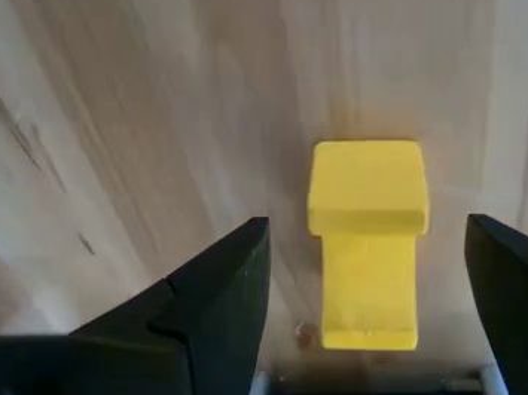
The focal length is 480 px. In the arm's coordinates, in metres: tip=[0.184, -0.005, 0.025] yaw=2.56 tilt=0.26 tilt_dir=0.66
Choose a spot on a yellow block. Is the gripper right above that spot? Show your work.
Yellow block: at (369, 186)
Where the gripper would land: (374, 153)
Offset right in the image: about 0.000 m
Offset up in the image: about -0.005 m
Image right, in the arm's axes = (cos(yaw), sin(yaw)) = (cos(2.56), sin(2.56)) = (-0.836, 0.549)
Image up, in the arm's axes = (-sin(yaw), cos(yaw)) = (-0.549, -0.836)
Move = offset right * image right + offset up * image up = 0.000 * (-0.836, 0.549) + (-0.005) * (-0.549, -0.836) = (0.003, 0.004) m
New position = tip + move = (0.184, -0.005) + (0.003, 0.004) = (0.187, -0.001) m
Length of the move = sqrt(0.003^2 + 0.004^2) = 0.005 m
Lined up (within 0.02 m)? 0.005 < 0.02, so yes
